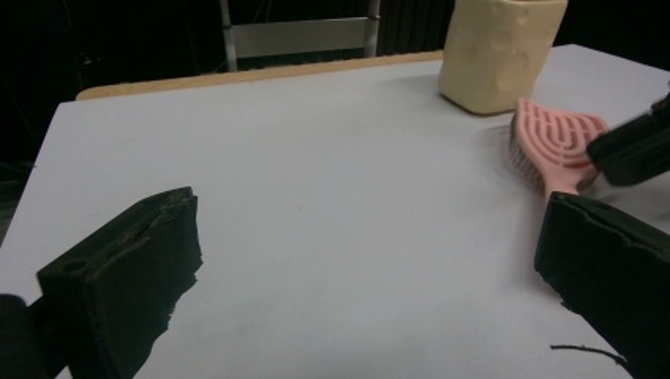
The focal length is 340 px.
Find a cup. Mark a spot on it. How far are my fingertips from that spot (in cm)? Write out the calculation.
Where the fingertips would meet: at (364, 212), depth ≈ 11.4 cm
Cup: at (498, 51), depth ≈ 32.2 cm
Forward = object depth - fingertip depth = 32.2 - 11.4 = 20.8 cm
Right of the fingertips ≈ 14.5 cm
Down from the fingertips ≈ -13.9 cm
Total distance = sqrt(forward^2 + right^2 + down^2) = sqrt(20.8^2 + 14.5^2 + (-13.9)^2) = 28.9 cm
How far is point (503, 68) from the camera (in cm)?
33.2
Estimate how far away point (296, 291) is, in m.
0.186
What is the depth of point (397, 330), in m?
0.170
